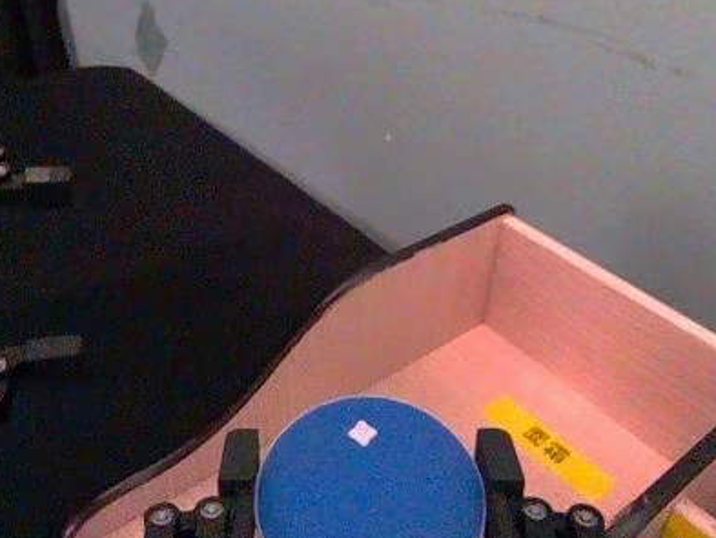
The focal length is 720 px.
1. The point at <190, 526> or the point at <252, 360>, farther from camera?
the point at <252, 360>
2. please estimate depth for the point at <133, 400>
around 379 millimetres
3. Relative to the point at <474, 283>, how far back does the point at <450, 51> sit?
around 101 millimetres
